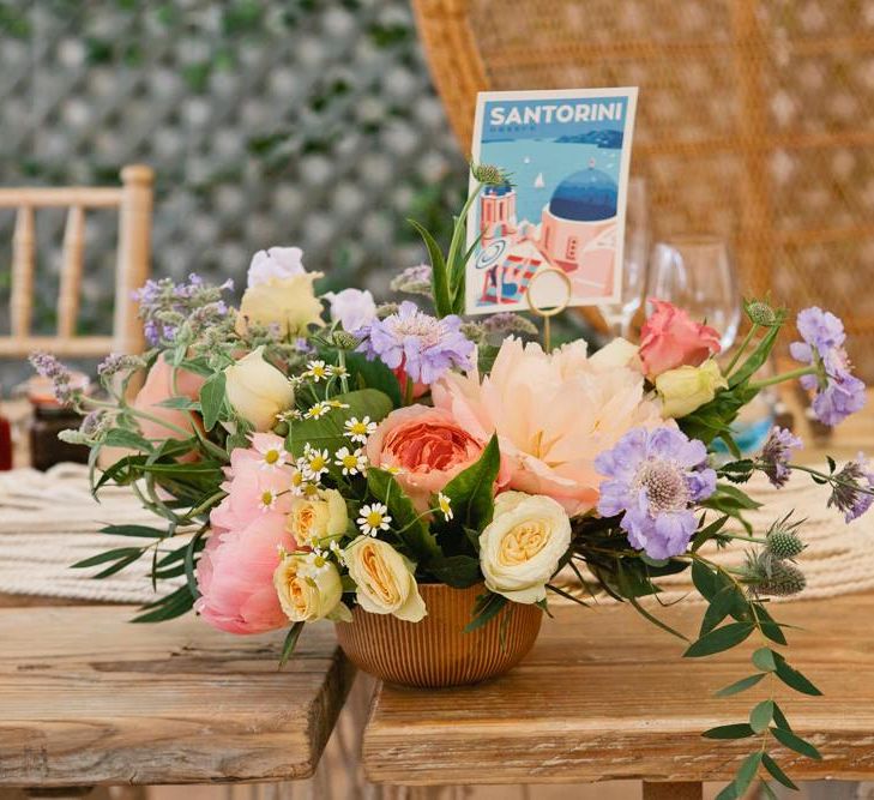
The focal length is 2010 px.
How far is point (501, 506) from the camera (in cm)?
120.0
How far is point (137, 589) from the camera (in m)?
1.525
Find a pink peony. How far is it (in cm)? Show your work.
Position in the image: (552, 414)
Edge pixels: (434, 404), (662, 421)
Size in the image = sqrt((662 - 434)^2 + (421 - 404)^2) = 229 px
True size: about 13.9 cm
Distance from the camera = focal length * true size / size in the image = 2010 * 13.9 / 229 = 122.0 cm
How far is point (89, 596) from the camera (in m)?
1.523
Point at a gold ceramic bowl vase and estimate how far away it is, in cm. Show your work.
Position in the image: (439, 641)
Edge pixels: (341, 645), (537, 631)
Size in the image = sqrt((537 - 341)^2 + (645 - 631)^2) = 196 px
True size: about 12.3 cm
Distance from the camera = focal length * true size / size in the image = 2010 * 12.3 / 196 = 126.1 cm
